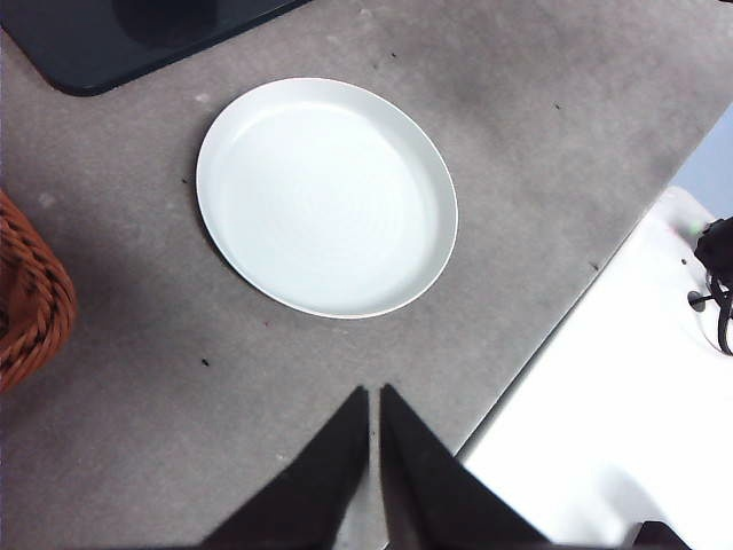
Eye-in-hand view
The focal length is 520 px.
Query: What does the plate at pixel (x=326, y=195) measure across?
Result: 18.6 centimeters.
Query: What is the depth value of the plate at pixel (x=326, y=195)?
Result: 37.5 centimeters.
